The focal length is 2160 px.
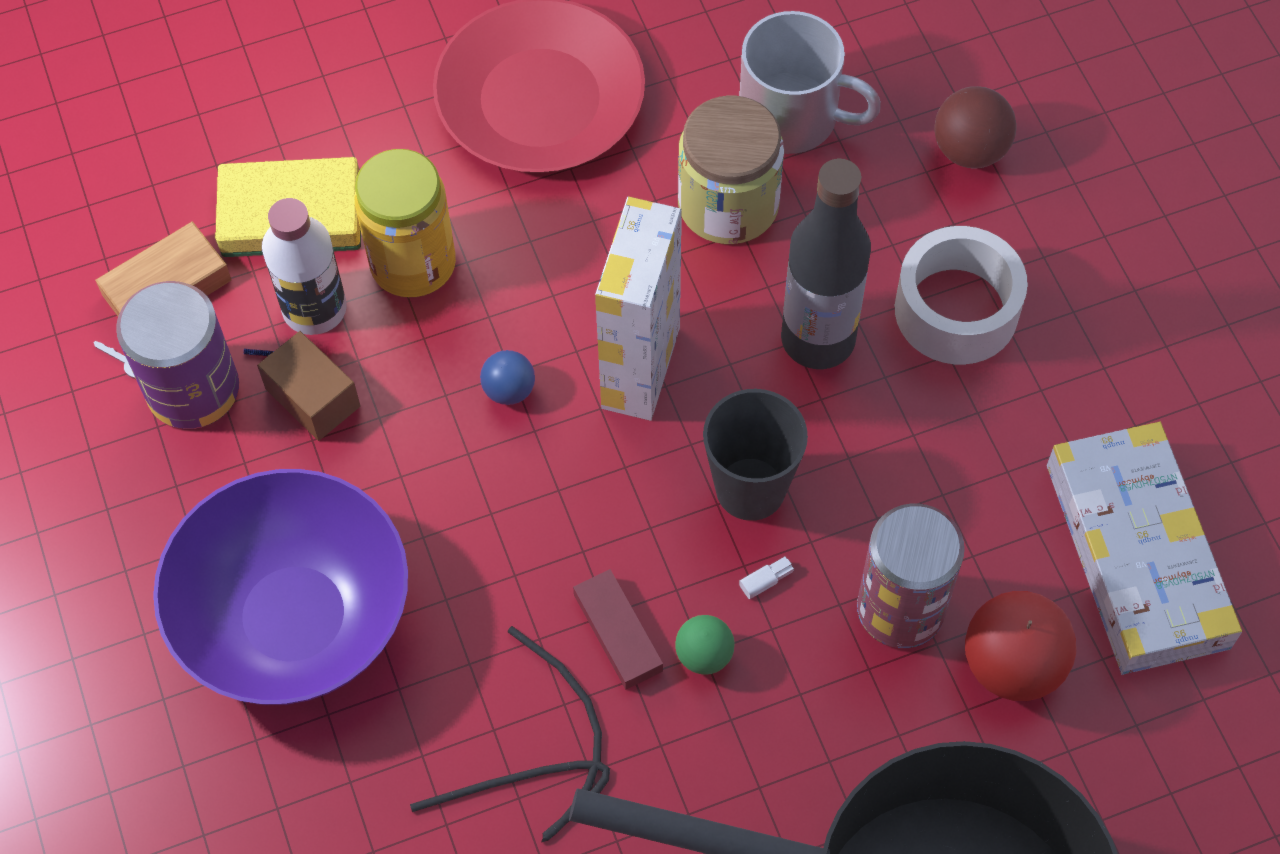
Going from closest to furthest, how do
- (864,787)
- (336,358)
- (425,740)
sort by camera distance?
(864,787) < (425,740) < (336,358)

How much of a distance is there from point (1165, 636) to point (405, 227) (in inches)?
25.36

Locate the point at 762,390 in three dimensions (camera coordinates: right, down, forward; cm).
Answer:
(9.1, -2.7, 160.0)

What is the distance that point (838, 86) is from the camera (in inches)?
69.34

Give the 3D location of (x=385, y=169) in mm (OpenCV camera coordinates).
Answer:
(-195, -198, 1659)

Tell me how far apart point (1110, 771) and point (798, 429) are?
33.5 centimetres

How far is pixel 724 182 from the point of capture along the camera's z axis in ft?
5.528

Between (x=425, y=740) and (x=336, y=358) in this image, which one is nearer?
(x=425, y=740)

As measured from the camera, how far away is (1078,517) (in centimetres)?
161.8

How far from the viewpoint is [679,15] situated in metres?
1.870

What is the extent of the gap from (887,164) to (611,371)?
0.331 m

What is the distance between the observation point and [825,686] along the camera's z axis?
1594 millimetres

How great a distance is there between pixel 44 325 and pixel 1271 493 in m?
0.976

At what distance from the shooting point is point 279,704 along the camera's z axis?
1.538 m

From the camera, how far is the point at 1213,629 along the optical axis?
157.1 cm

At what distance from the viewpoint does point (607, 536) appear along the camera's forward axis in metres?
1.650

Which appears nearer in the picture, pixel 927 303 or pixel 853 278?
pixel 853 278

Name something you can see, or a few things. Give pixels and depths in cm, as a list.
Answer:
- cup [754,451]: 166.5 cm
- plug [765,577]: 162.1 cm
